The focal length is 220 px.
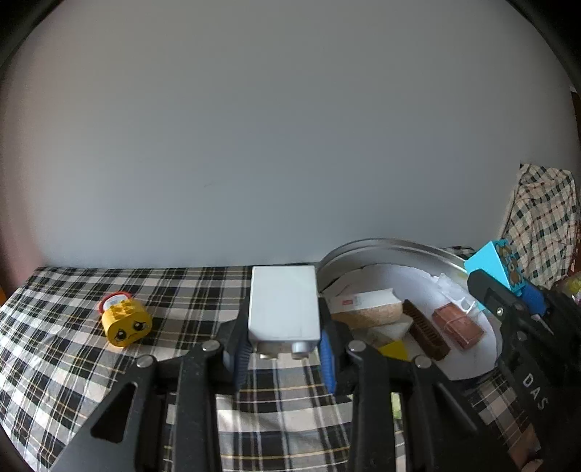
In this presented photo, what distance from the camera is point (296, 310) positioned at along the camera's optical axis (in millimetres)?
105

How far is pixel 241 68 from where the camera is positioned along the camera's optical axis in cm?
25.6

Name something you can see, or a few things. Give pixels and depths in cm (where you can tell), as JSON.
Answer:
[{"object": "black-and-white plaid sheet", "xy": [65, 367]}, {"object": "plain white wall", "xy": [275, 145], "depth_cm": 32.2}]

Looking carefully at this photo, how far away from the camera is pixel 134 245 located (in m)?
0.37

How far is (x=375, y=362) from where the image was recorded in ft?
0.23

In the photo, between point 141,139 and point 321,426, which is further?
point 141,139

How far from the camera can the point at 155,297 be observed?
30.1cm

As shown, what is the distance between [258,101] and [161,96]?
164mm

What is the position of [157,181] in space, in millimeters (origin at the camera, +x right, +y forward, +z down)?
(-217, 325, -115)

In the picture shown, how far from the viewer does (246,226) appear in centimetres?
37.8

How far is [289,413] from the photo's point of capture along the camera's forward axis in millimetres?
159

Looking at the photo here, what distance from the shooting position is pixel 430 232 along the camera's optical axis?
0.43 m

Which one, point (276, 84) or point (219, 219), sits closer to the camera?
point (276, 84)

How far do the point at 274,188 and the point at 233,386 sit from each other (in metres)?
0.32

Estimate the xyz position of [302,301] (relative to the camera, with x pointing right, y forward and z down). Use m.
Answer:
(0.009, 0.108, 0.026)

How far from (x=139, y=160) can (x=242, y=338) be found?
367 millimetres

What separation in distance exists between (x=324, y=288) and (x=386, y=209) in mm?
206

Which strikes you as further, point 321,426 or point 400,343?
point 400,343
